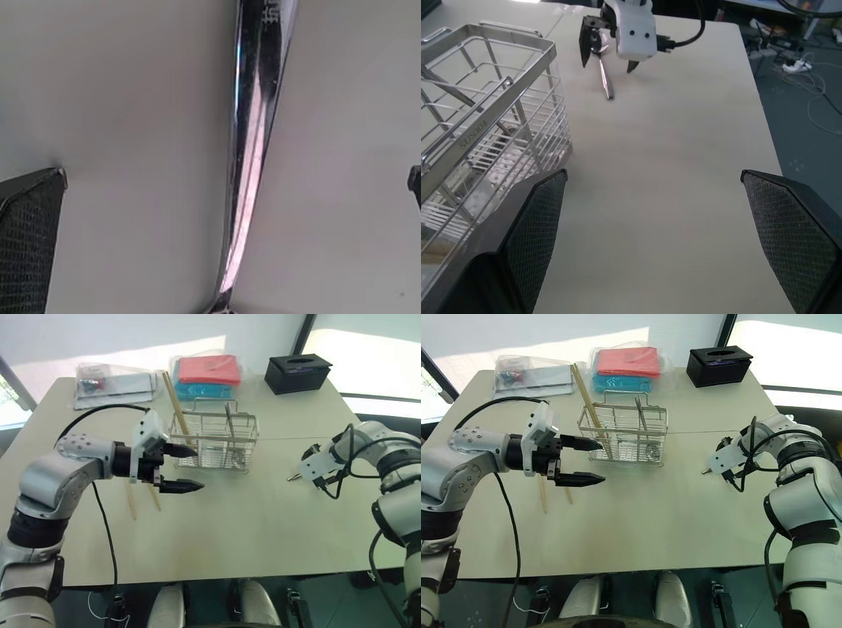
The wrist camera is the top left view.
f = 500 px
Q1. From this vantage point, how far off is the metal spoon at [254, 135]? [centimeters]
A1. about 10.5 cm

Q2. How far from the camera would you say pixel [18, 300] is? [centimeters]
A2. about 7.2 cm

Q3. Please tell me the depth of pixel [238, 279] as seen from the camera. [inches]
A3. about 5.5 in

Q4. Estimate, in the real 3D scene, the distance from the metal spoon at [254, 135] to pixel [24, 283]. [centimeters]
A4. about 5.4 cm

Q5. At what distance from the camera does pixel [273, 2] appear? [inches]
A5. about 3.5 in

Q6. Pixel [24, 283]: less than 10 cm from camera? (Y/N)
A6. Y

